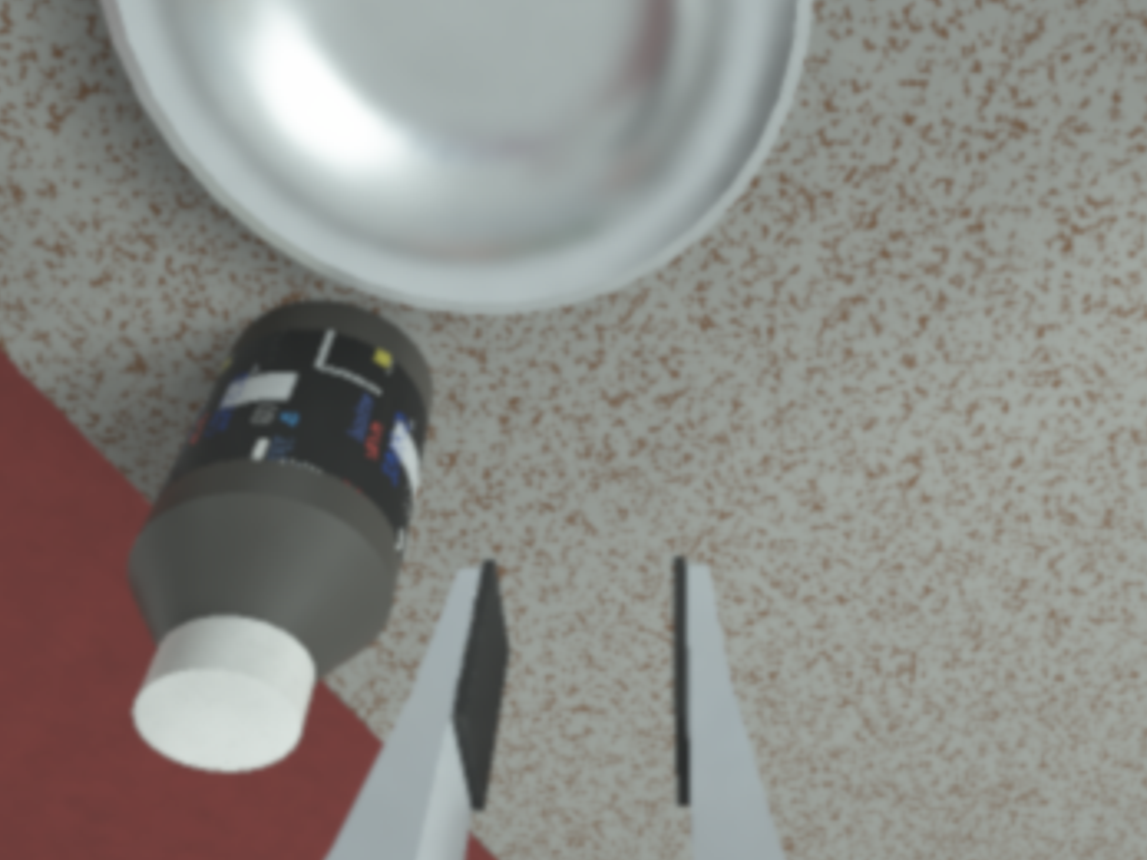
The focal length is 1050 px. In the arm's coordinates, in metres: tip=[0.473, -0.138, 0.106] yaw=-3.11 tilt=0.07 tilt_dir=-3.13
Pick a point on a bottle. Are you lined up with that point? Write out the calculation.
Bottle: at (279, 530)
Spot straight below the gripper: (584, 81)
Error right in the picture ≈ -0.066 m
Error up in the picture ≈ -0.062 m
Picture right, in the arm's axes = (cos(yaw), sin(yaw)) = (cos(-3.11), sin(-3.11)) = (-1.000, -0.032)
Picture up, in the arm's axes = (-sin(yaw), cos(yaw)) = (0.032, -1.000)
Move = error right × picture right + error up × picture up = -0.066 × (-1.000, -0.032) + (-0.062) × (0.032, -1.000) = (0.064, 0.064) m
Goal = tip + move = (0.473, -0.138) + (0.064, 0.064) = (0.537, -0.074) m
Distance to move = √(0.064² + 0.064²) = 0.091 m
Lined up (within 0.02 m)? 0.091 ≥ 0.02, so no
